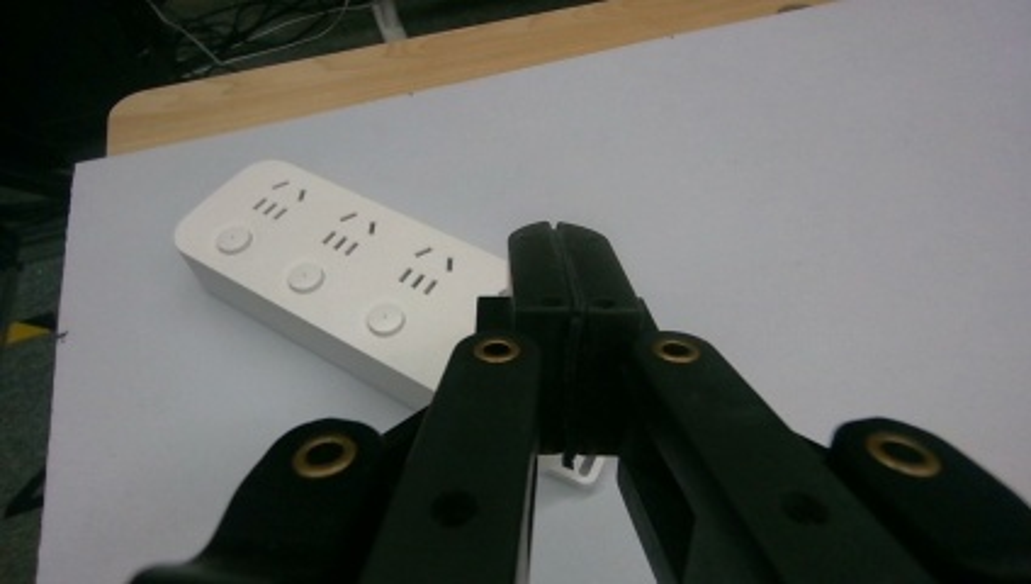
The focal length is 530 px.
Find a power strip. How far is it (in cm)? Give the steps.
Location: (363, 283)
Edge pixels: (296, 339), (372, 203)
Size in the image = √((372 − 296)² + (339 − 203)²) = 156 px
Physical size ≈ 7.2 cm
Distance = focal length × physical size ÷ size in the image = 530 × 7.2 ÷ 156 = 24.5 cm
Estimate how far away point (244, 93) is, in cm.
39.0
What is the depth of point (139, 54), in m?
1.275
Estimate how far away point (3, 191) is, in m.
1.191
